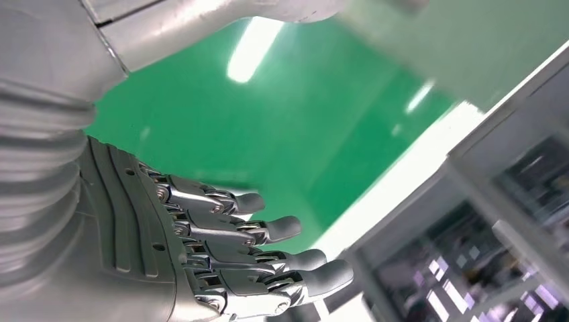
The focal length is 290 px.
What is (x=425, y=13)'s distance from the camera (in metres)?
0.28

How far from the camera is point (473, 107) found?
1.446 feet

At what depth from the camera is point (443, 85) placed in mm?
373

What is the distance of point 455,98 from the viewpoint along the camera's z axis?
1.343 ft
